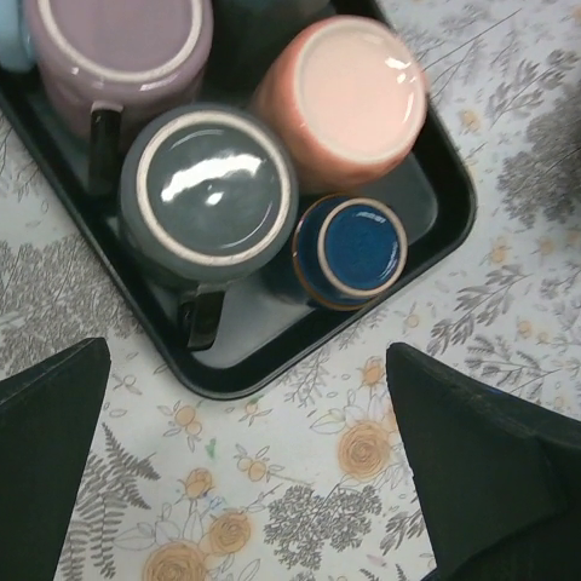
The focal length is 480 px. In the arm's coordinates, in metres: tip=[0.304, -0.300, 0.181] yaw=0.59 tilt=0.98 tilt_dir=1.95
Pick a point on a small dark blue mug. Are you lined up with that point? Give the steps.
Small dark blue mug: pixel (345, 253)
Spot straight below the gripper: (190, 343)
Gap right in the picture: about 0.072 m
Gap up in the picture: about 0.045 m
Picture right, in the arm's axes = (cos(yaw), sin(yaw)) = (cos(0.59), sin(0.59)) = (0.831, 0.556)
Picture up, in the arm's axes = (-sin(yaw), cos(yaw)) = (-0.556, 0.831)
Move = gap right * picture right + gap up * picture up = 0.072 * (0.831, 0.556) + 0.045 * (-0.556, 0.831) = (0.035, 0.077) m
Target = tip + move = (0.304, -0.300) + (0.035, 0.077) = (0.339, -0.223) m
Distance to move = sqrt(0.035^2 + 0.077^2) = 0.085 m
Lined up (within 0.02 m)? 0.085 >= 0.02, so no
